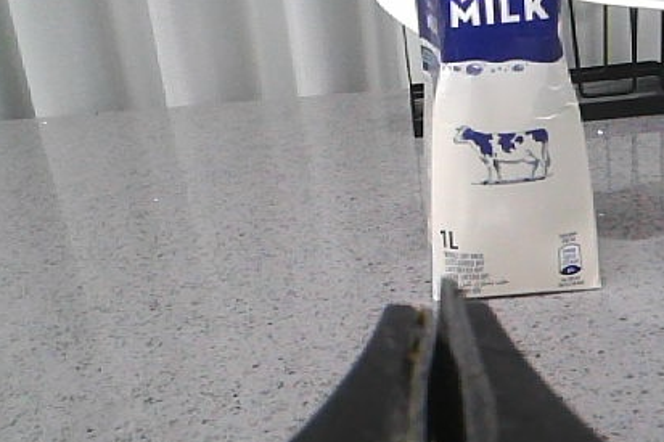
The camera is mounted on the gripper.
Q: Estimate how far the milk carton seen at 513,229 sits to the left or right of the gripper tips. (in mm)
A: 38 mm right or so.
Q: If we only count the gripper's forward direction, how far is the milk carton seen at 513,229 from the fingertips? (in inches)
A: Approx. 8.3 in.
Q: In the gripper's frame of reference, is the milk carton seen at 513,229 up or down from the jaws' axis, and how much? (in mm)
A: It's 67 mm down.
